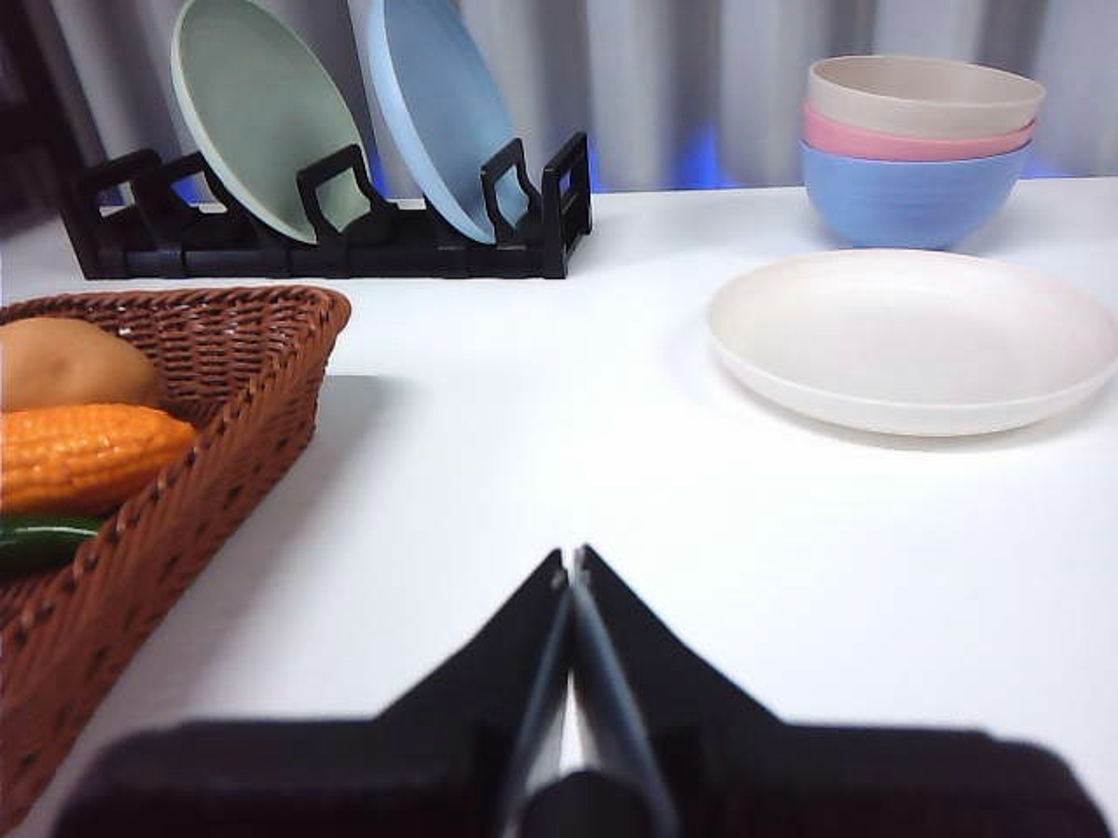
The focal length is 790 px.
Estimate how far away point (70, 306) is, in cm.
42.3
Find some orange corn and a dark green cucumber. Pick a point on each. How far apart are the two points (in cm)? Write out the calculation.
Orange corn: pixel (72, 458), depth ≈ 31.2 cm
Dark green cucumber: pixel (37, 542), depth ≈ 29.7 cm
Gap across the image ≈ 3.1 cm
Depth gap = 31.2 - 29.7 = 1.5 cm
Distance = √(gap across the image² + depth gap²) = √(3.1² + 1.5²) = 3.4 cm
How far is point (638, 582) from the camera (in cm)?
30.0
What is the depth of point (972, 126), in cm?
48.8
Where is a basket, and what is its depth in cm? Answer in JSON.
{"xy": [238, 353], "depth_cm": 41.5}
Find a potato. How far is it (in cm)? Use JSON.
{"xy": [60, 362], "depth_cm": 33.9}
